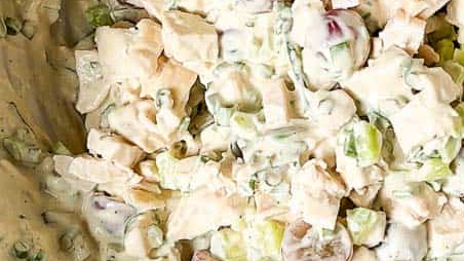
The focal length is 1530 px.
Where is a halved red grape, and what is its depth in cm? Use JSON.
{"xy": [315, 251], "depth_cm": 48.7}
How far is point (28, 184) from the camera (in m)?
0.516
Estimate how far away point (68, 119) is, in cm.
54.1
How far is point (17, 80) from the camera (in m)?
0.525
